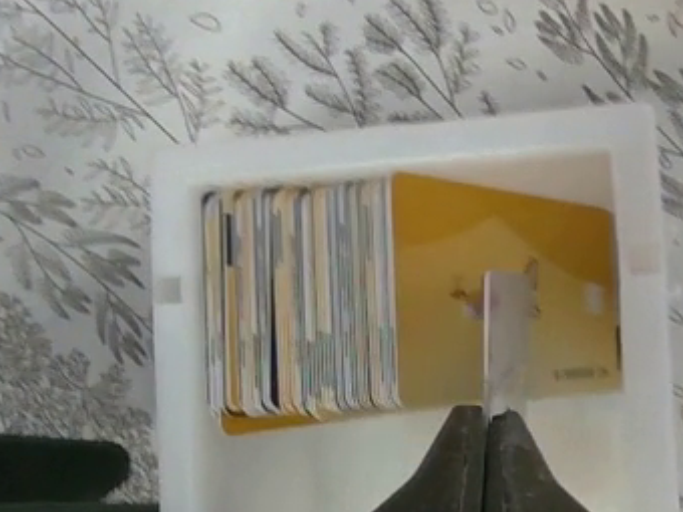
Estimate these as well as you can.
Which is closer to the camera if you compare pixel (278, 79) and pixel (384, 354)? Use a full sentence. Of pixel (278, 79) and pixel (384, 354), the one in front from the camera's view is pixel (384, 354).
Which is closer to the camera if you compare pixel (452, 217) and pixel (97, 223)? Use a full sentence. Of pixel (452, 217) and pixel (97, 223), the one in front from the camera's view is pixel (452, 217).
Which is closer to the camera if you compare pixel (645, 15) and pixel (418, 231)? Use a full sentence. Of pixel (645, 15) and pixel (418, 231), the one in front from the camera's view is pixel (418, 231).
How far are pixel (452, 217) and pixel (278, 79) from each other? Use centimetres. Tell me briefly. The estimated distance from pixel (278, 79) to pixel (452, 217) is 12.2 cm.
Roughly how far is pixel (97, 223) from pixel (384, 354) in the actual scene? Use centimetres. Tell me briefly. Pixel (97, 223) and pixel (384, 354) are 15.0 cm apart.
How far is pixel (471, 221) from where the picture was taken? Use centimetres. Tell me briefly. The camera's distance to pixel (471, 221) comes out to 19.5 cm.
